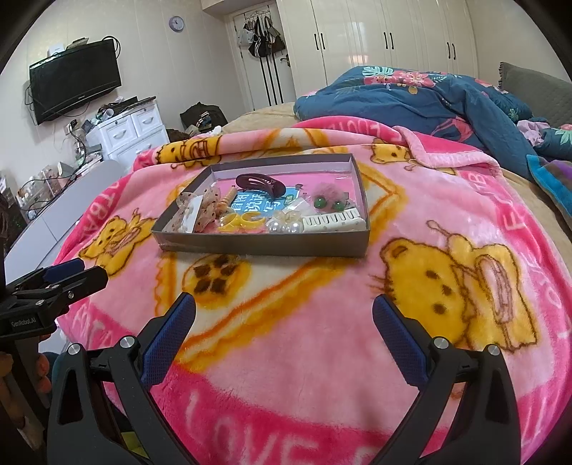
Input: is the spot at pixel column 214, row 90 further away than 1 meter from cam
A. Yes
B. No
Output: A
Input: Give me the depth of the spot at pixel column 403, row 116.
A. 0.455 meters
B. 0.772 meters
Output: A
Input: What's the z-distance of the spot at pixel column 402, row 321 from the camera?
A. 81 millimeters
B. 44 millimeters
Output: A
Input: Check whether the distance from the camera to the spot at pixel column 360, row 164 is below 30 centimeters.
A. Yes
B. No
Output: B
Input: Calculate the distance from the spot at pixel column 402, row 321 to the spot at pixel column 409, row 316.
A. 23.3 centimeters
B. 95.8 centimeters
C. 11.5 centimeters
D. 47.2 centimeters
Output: C
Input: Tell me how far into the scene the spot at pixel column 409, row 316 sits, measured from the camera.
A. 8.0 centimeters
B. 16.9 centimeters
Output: B
